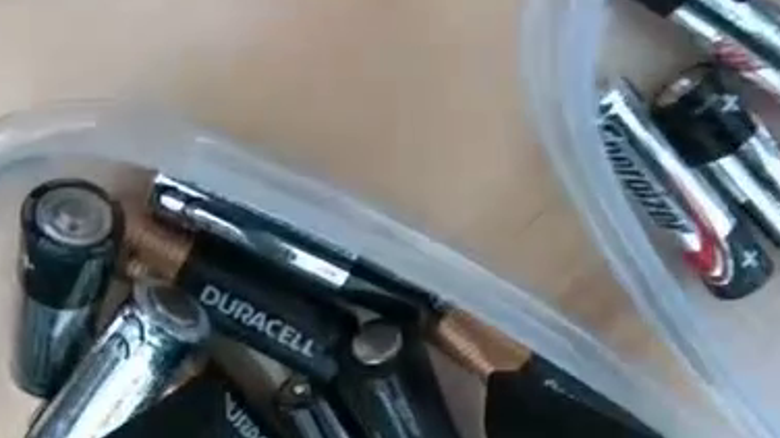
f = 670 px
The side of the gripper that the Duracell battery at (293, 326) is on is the left.
